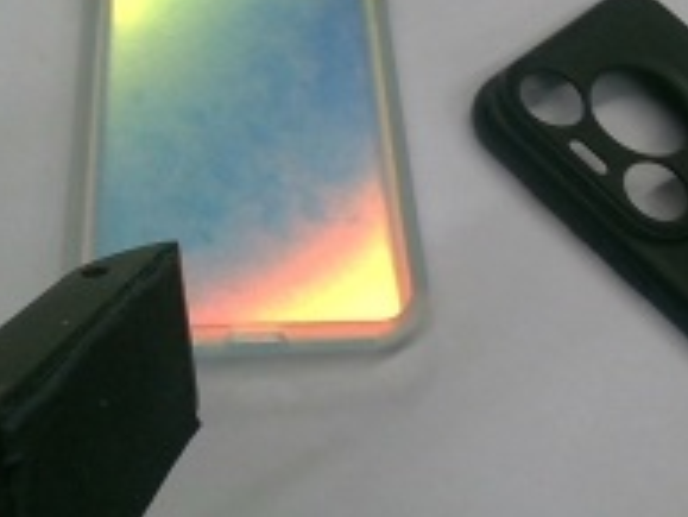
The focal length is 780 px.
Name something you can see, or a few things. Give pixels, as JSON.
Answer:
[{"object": "shimmery clear case", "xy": [240, 108]}]

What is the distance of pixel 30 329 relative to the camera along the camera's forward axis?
81 millimetres

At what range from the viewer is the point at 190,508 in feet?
0.499

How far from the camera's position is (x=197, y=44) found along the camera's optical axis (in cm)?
20.3

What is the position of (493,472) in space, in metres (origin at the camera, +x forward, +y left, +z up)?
(0.160, -0.032, -0.045)

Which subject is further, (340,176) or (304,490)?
(340,176)

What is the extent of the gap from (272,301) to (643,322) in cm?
8.8

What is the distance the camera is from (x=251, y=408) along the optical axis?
0.162 meters

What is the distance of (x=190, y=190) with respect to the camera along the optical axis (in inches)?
7.22

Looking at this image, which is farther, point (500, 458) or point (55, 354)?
point (500, 458)

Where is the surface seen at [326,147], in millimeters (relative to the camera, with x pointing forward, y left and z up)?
(193, 4, 27)

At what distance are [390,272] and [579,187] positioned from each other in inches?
2.01

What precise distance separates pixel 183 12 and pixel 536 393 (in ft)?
0.429

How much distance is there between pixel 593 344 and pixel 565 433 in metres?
0.023

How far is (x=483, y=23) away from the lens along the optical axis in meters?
0.219

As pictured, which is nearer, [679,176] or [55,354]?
[55,354]

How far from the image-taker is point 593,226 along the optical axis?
0.600ft

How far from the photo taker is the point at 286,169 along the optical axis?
0.189 metres
